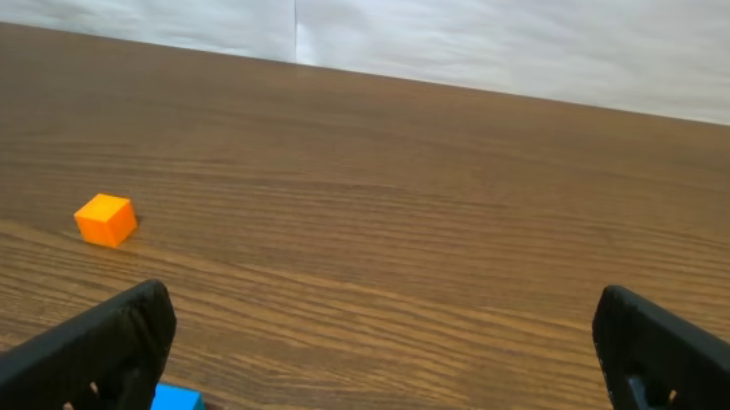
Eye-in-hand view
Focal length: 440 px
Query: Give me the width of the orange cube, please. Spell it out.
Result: Four centimetres
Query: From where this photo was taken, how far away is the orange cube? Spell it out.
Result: Thirty-two centimetres
